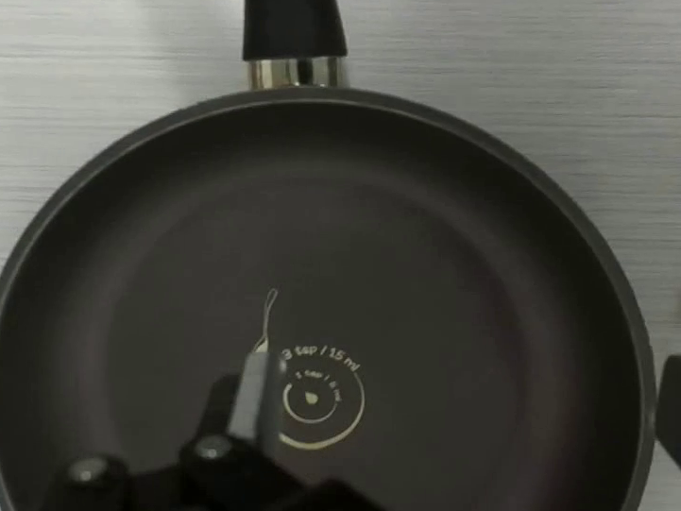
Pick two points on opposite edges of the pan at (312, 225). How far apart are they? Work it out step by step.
Actual size ≈ 26.7 cm
Edges: (15, 248), (607, 245)
Size in the image = √((607 − 15)² + (248 − 245)²) = 592 px
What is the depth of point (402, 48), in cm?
33.6
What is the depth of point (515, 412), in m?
0.380
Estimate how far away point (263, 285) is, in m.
0.367
